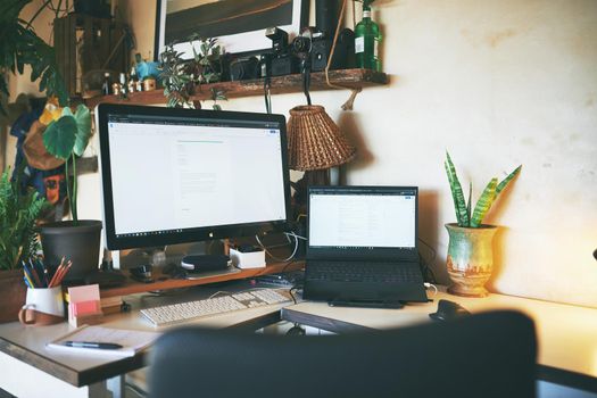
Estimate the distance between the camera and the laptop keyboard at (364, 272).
The camera is 2.39 m from the laptop keyboard at (364, 272).
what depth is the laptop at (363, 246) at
Looks like 2.49 m.
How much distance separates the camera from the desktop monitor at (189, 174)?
That's 2.35 m.
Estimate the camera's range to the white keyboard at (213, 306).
The white keyboard at (213, 306) sits about 2.21 m away.
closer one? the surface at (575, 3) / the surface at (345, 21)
The surface at (575, 3), I think.
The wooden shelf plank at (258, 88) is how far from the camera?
I'd say 2.88 m.
